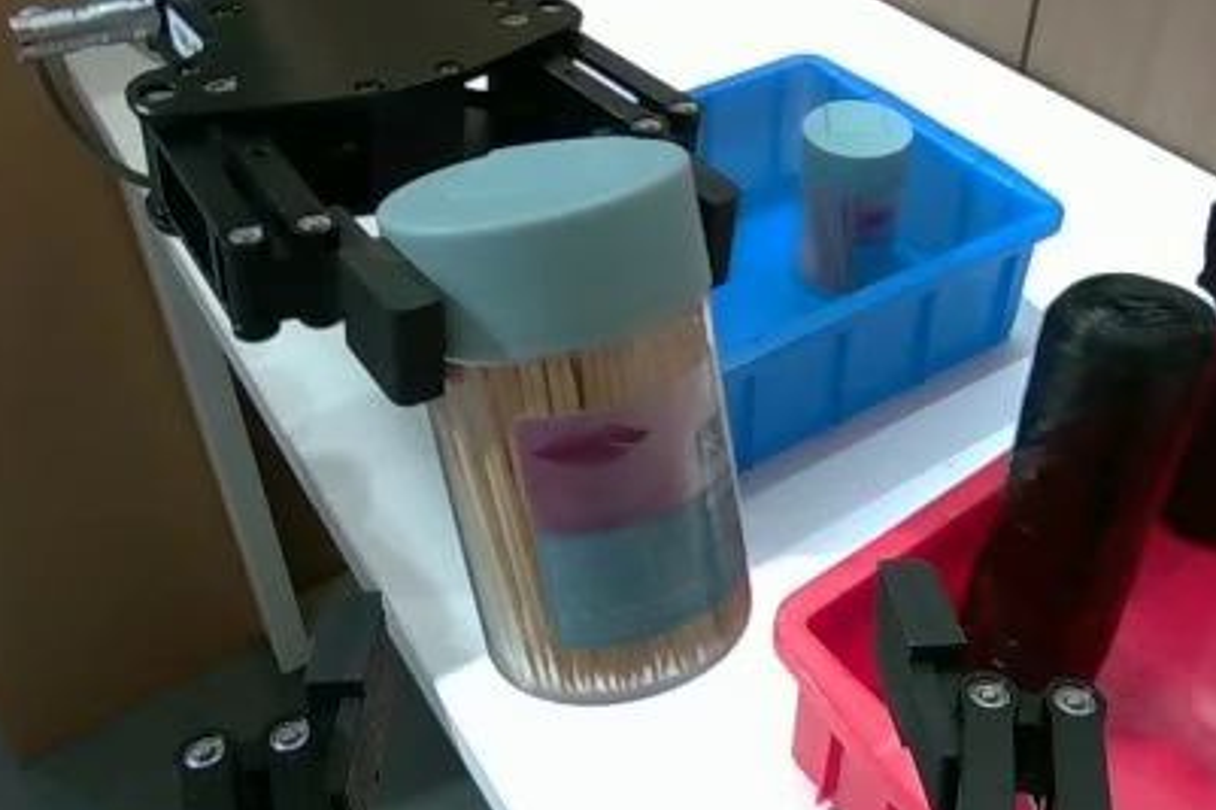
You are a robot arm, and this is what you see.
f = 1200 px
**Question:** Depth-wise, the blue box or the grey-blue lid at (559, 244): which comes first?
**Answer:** grey-blue lid

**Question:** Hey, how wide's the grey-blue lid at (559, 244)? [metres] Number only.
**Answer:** 0.041

